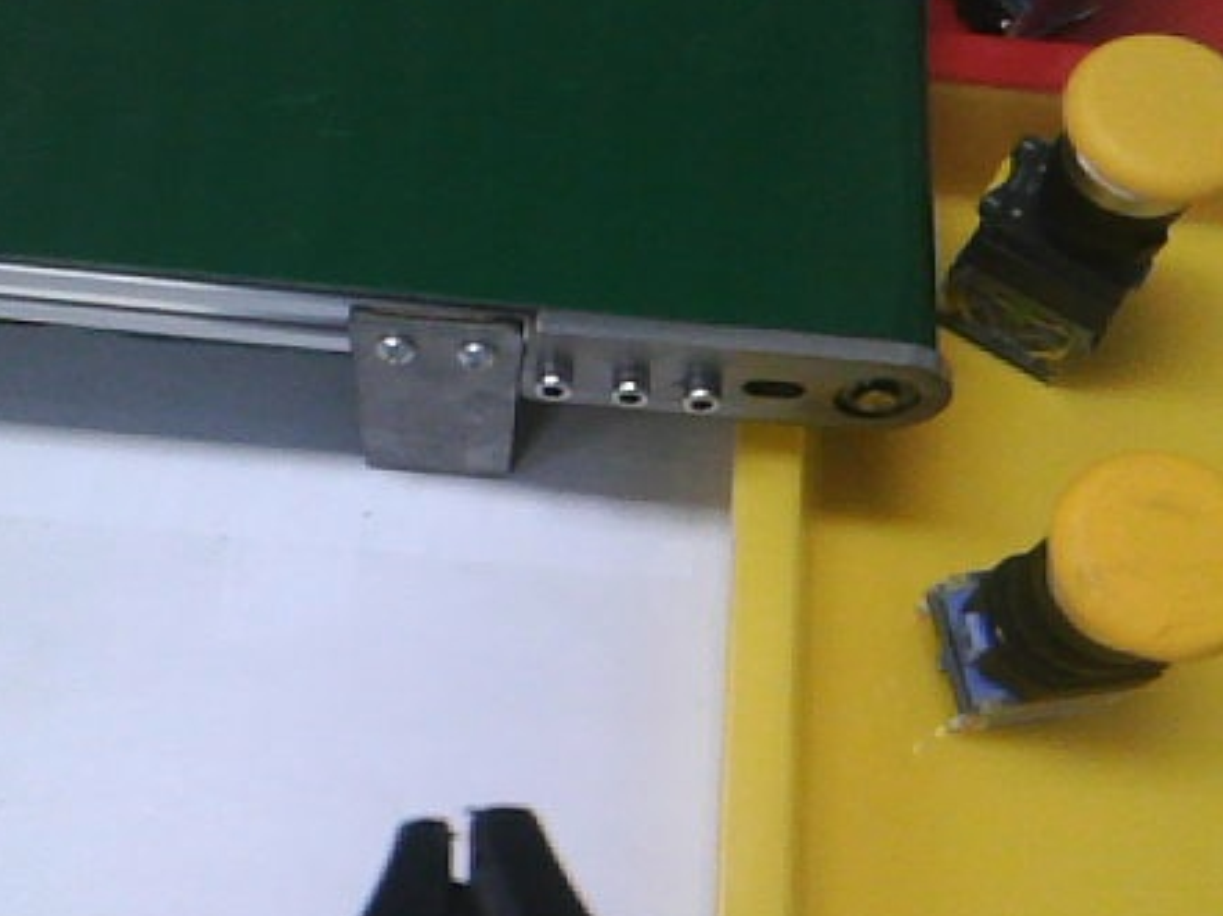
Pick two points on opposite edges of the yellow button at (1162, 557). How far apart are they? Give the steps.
True size ≈ 3.6 cm
Opposite edges: (1140, 657), (1184, 459)
Size in pixels = √((1184 - 1140)² + (657 - 459)²) = 203 px
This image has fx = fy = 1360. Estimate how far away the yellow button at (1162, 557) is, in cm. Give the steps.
Distance = focal length × true size / size in pixels = 1360 × 3.6 / 203 = 24.1 cm
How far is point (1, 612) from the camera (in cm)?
30.3
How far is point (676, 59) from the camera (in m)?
0.276
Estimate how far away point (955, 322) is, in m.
0.331
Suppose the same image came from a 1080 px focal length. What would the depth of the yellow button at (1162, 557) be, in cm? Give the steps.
Distance = focal length × true size / size in pixels = 1080 × 3.6 / 203 = 19.2 cm
